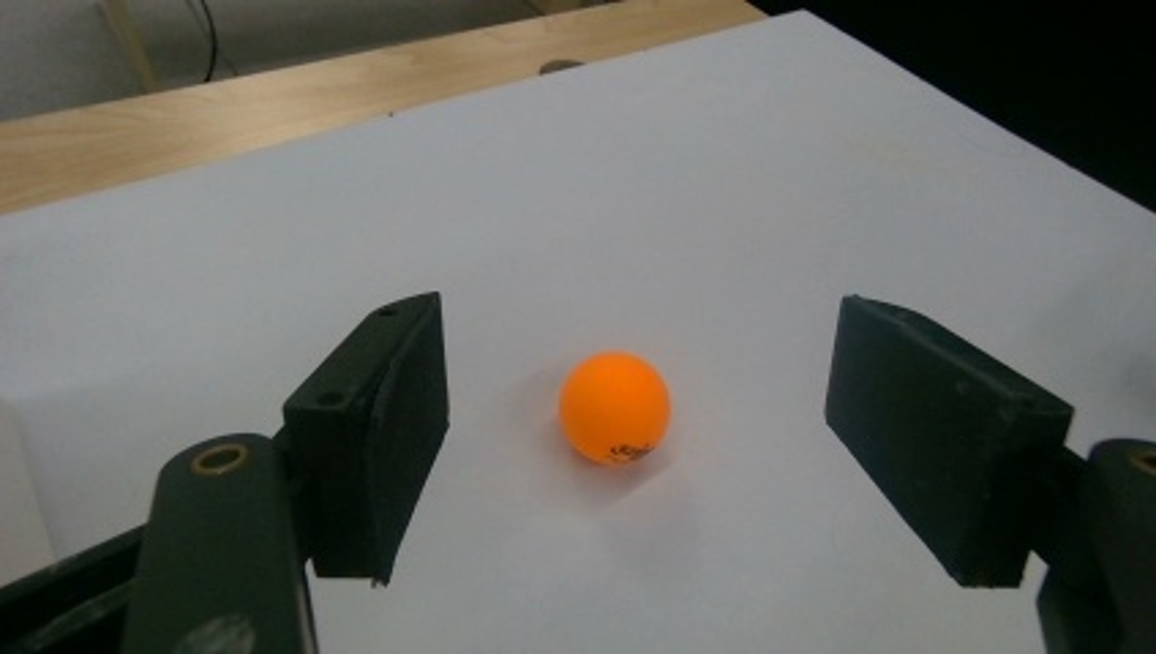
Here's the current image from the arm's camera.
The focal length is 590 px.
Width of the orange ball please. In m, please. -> Approximately 0.037 m.
